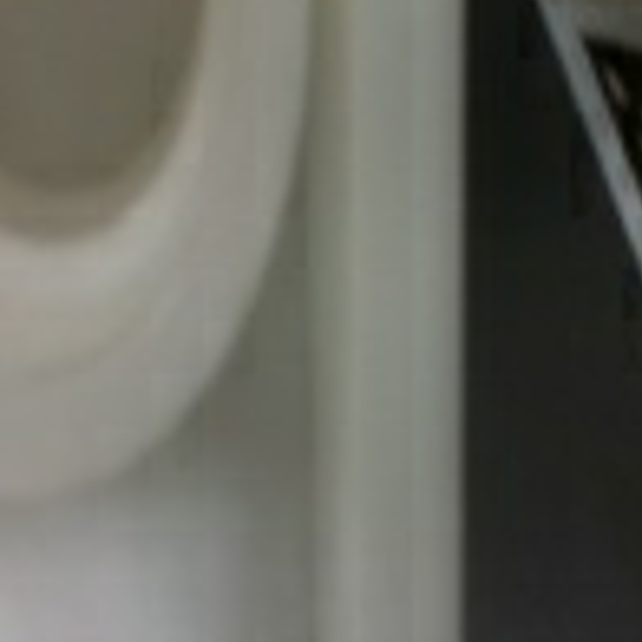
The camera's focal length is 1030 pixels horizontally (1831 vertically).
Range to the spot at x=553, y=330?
It's roughly 0.122 m from the lens.
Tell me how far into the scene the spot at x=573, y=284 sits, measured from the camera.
Approximately 0.122 m.
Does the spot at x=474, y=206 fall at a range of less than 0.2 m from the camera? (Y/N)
Y
